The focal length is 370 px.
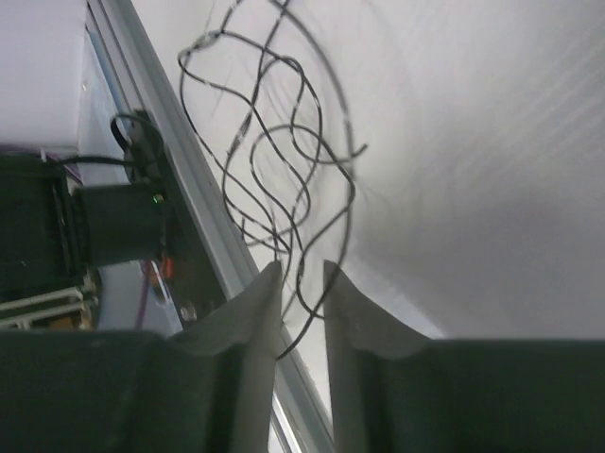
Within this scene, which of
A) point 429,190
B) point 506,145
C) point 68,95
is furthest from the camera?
point 68,95

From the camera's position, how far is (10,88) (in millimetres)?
464

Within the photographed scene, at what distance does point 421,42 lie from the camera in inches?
4.71

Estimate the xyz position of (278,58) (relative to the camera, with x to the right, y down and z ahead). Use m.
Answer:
(-0.012, -0.080, 0.173)

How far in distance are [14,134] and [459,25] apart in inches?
24.02

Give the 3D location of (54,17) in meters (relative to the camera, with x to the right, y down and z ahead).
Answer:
(-0.293, -0.248, 0.427)

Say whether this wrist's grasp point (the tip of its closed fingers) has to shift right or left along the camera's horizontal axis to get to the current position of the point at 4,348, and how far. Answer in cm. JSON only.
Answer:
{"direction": "left", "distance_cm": 2.5}

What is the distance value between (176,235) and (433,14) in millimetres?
223

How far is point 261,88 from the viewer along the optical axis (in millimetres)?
187

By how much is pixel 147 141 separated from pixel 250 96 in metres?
0.137

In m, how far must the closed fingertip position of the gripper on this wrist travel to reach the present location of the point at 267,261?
0.060

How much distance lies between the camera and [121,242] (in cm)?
25.7

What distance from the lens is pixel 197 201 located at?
255mm

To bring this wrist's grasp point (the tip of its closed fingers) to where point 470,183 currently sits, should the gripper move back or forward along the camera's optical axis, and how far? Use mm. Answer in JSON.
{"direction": "back", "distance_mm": 35}

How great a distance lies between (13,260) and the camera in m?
0.204

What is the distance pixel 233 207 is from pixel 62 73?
0.419 meters

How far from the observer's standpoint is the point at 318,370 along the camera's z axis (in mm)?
186

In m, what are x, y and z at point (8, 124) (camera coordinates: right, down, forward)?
(-0.404, -0.143, 0.496)

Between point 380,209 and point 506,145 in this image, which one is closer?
point 506,145

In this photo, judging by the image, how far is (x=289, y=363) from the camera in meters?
0.204

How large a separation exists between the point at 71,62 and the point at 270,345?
1.785ft

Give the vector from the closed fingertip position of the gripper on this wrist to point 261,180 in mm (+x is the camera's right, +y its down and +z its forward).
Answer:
(-22, -44, 49)

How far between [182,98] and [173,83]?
0.020 metres

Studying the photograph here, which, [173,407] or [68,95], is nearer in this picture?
[173,407]

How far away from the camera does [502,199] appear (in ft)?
0.353

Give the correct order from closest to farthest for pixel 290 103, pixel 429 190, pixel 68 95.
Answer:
pixel 429 190 → pixel 290 103 → pixel 68 95

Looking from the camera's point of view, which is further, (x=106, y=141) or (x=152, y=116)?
(x=106, y=141)
